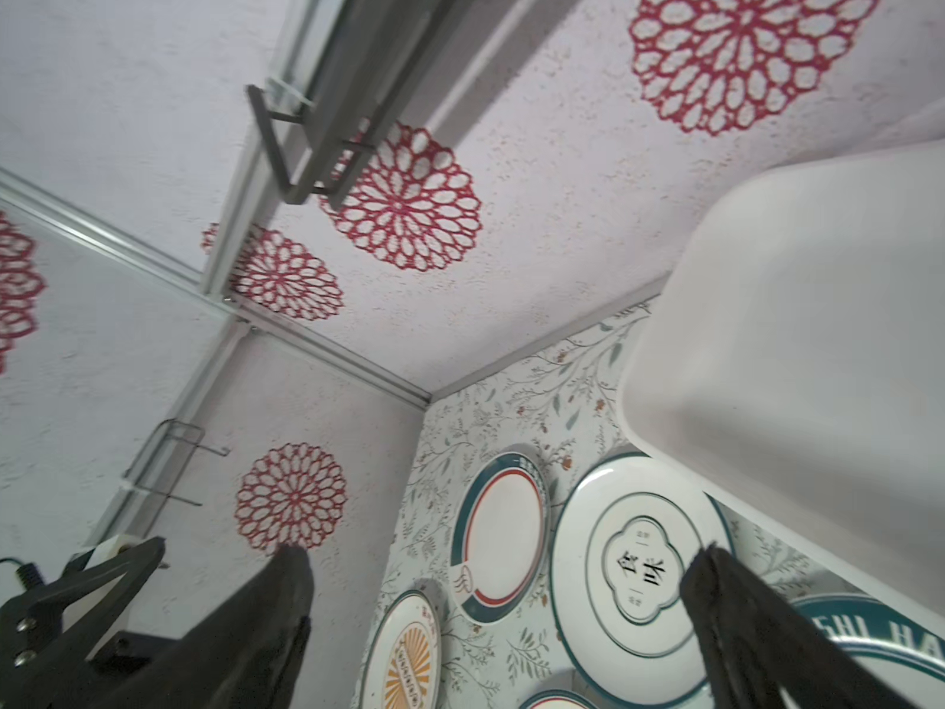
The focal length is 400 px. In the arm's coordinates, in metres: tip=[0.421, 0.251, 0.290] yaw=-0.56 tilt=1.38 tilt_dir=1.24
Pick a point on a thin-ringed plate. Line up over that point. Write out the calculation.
Thin-ringed plate: pixel (502, 513)
Spot straight below the gripper: (887, 700)
Gap right in the picture ≈ -0.307 m
Gap up in the picture ≈ 0.201 m
Picture right, in the arm's axes = (cos(yaw), sin(yaw)) = (cos(-0.56), sin(-0.56)) = (0.847, -0.531)
Picture up, in the arm's axes = (-sin(yaw), cos(yaw)) = (0.531, 0.847)
Move = gap right * picture right + gap up * picture up = -0.307 * (0.847, -0.531) + 0.201 * (0.531, 0.847) = (-0.153, 0.333) m
Goal = tip + move = (0.421, 0.251) + (-0.153, 0.333) = (0.268, 0.584) m
Distance to move = sqrt((-0.153)^2 + 0.333^2) = 0.366 m
Lined up before the move (within 0.02 m)? 0.366 >= 0.02, so no
